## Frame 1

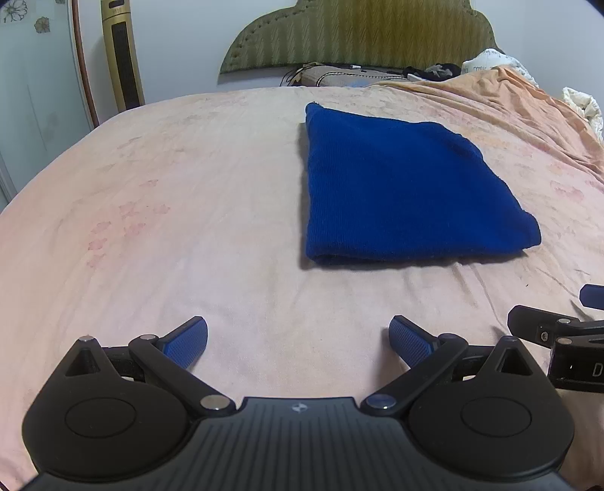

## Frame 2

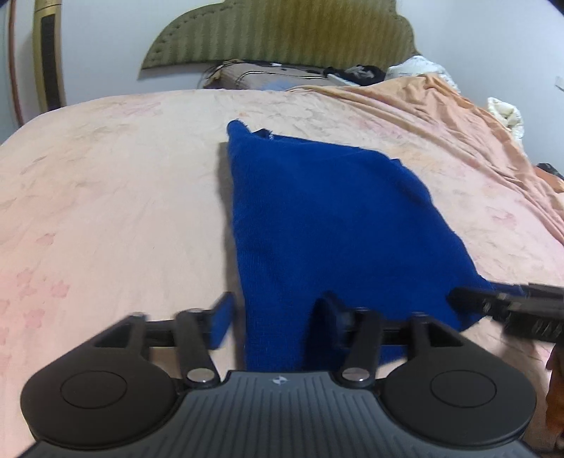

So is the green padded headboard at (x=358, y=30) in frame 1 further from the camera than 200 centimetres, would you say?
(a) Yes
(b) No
(b) No
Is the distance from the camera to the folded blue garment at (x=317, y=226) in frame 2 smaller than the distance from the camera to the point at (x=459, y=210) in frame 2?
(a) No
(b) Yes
(b) Yes
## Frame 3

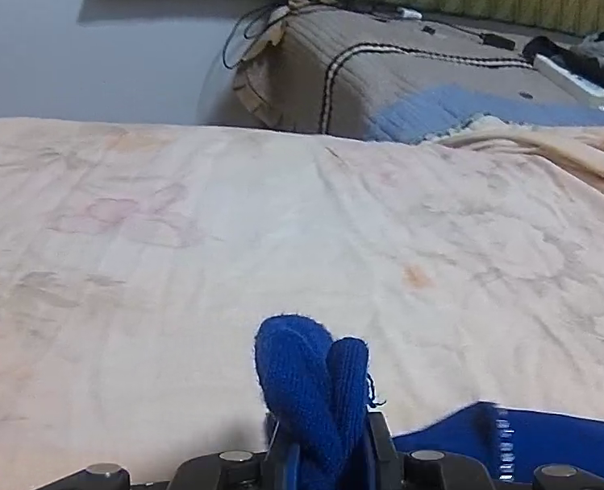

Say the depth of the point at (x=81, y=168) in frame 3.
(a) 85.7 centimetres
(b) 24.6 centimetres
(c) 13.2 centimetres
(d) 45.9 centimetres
(d) 45.9 centimetres
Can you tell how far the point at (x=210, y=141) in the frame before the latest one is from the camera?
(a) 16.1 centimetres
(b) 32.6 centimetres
(b) 32.6 centimetres
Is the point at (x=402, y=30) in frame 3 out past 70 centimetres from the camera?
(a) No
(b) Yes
(b) Yes
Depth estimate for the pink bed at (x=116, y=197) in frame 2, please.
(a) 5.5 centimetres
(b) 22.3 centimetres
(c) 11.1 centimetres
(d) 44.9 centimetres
(b) 22.3 centimetres
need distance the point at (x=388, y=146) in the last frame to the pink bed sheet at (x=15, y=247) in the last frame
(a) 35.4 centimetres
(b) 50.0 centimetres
(a) 35.4 centimetres
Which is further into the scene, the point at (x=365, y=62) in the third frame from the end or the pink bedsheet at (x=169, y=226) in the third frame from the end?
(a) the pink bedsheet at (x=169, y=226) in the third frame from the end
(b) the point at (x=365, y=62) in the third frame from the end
(b) the point at (x=365, y=62) in the third frame from the end
